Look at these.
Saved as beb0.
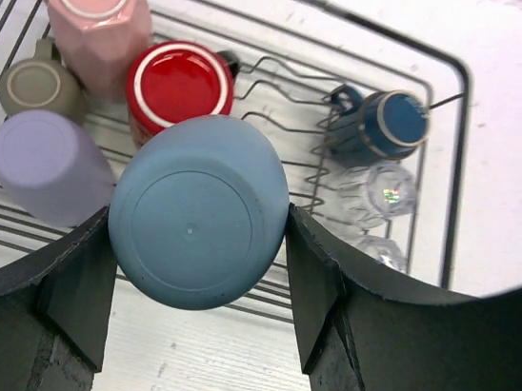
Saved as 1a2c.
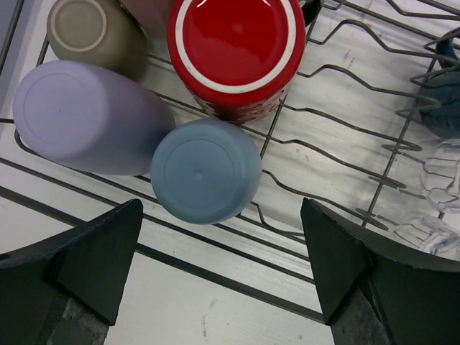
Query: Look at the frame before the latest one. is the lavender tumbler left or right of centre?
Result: left
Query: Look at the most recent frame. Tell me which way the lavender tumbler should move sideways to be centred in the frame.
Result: right
